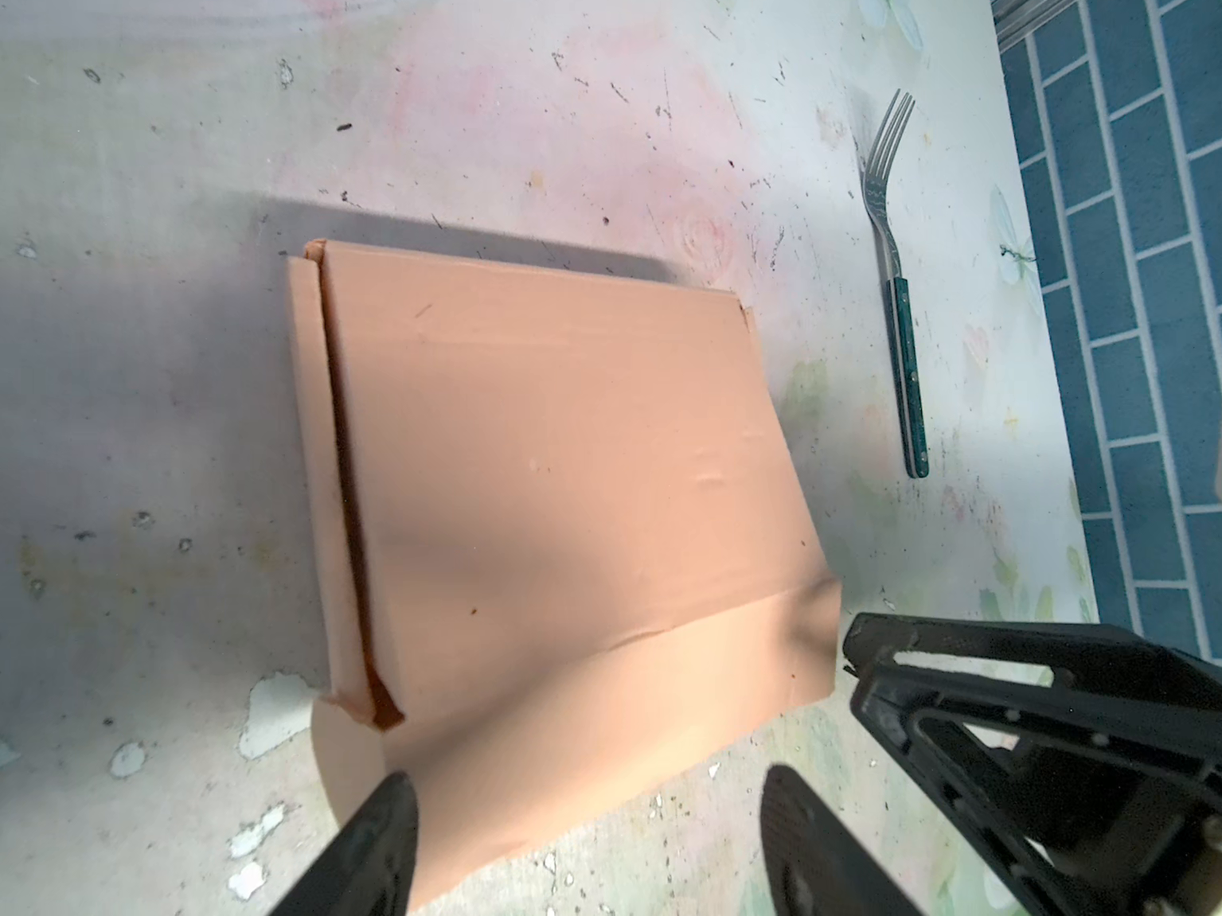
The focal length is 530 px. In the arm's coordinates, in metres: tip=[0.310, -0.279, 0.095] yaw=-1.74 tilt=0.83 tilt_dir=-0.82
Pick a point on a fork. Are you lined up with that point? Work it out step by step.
Fork: at (900, 333)
Where the gripper would land if lowered vertically: (510, 751)
Offset right in the picture ≈ 0.285 m
Offset up in the picture ≈ 0.174 m
Picture right, in the arm's axes = (cos(yaw), sin(yaw)) = (cos(-1.74), sin(-1.74)) = (-0.168, -0.986)
Picture up, in the arm's axes = (-sin(yaw), cos(yaw)) = (0.986, -0.168)
Move = offset right × picture right + offset up × picture up = 0.285 × (-0.168, -0.986) + 0.174 × (0.986, -0.168) = (0.124, -0.310) m
New position = tip + move = (0.310, -0.279) + (0.124, -0.310) = (0.434, -0.589) m
Distance to move = √(0.124² + (-0.310)²) = 0.334 m
Lined up (within 0.02 m)? 0.334 ≥ 0.02, so no
